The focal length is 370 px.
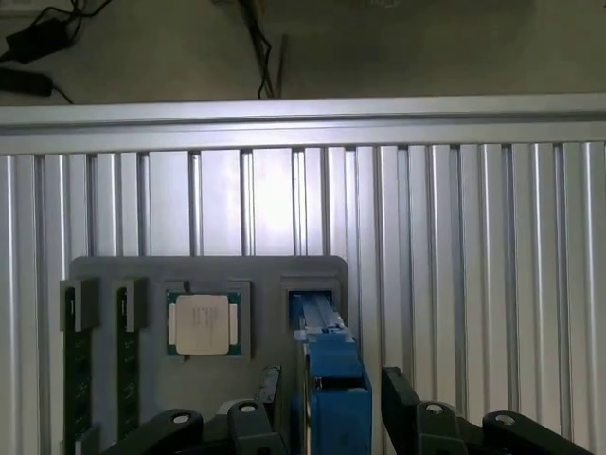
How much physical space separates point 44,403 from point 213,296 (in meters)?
0.160

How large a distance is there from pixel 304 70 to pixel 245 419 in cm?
115.7

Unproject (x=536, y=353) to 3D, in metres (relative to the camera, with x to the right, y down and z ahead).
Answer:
(0.178, 0.092, 0.280)

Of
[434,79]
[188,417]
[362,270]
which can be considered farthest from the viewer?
[434,79]

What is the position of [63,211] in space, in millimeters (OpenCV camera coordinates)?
(-182, -15, 282)

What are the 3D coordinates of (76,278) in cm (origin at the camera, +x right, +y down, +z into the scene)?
(-16.5, 3.4, 26.9)

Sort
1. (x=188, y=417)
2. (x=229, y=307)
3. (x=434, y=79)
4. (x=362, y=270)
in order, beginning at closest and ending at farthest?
1. (x=188, y=417)
2. (x=229, y=307)
3. (x=362, y=270)
4. (x=434, y=79)

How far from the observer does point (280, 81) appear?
1118 millimetres

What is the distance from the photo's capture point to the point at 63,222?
0.924ft

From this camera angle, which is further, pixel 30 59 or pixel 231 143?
pixel 30 59

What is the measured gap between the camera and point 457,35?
1.123m

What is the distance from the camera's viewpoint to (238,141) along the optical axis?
282mm

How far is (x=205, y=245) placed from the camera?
0.921 feet

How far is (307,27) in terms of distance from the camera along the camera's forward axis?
112.5cm

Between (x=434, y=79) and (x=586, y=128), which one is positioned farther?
(x=434, y=79)

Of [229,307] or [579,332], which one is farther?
[579,332]

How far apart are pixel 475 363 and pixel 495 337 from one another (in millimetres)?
25

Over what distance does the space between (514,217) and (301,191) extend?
0.539ft

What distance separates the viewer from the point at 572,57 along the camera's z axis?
3.679 feet

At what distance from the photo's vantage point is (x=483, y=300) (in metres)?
0.281

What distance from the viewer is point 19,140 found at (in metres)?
0.282

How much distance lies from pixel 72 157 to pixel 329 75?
0.967m

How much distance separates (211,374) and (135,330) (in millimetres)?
64
